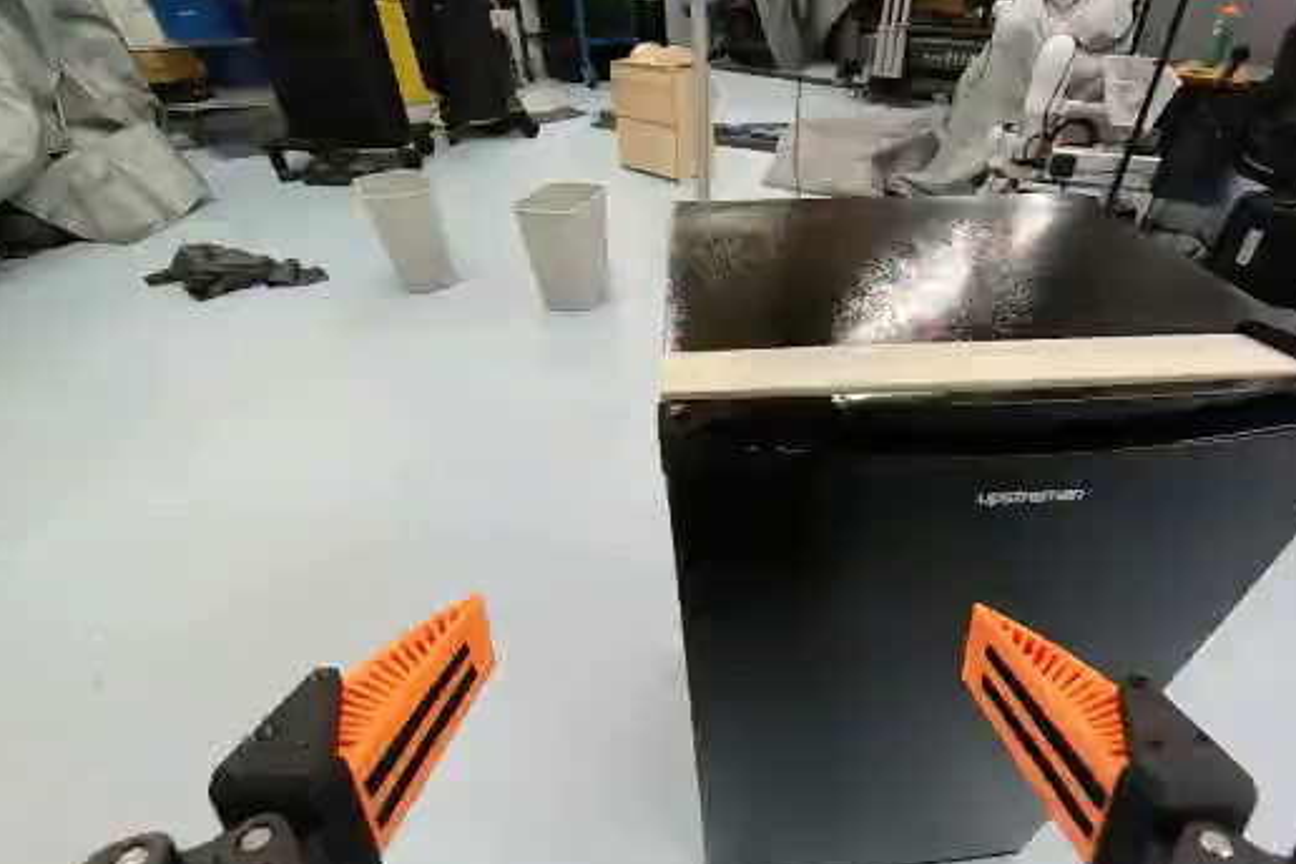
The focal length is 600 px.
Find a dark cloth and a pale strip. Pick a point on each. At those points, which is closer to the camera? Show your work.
Dark cloth: at (204, 270), depth ≈ 237.6 cm
Pale strip: at (1154, 357), depth ≈ 40.4 cm
Depths: 40.4 < 237.6
Closer: pale strip
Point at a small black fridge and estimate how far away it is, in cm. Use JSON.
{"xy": [1093, 503], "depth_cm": 40.2}
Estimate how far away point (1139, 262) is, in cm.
53.1
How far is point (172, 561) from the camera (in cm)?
133.0
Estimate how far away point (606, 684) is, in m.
1.104
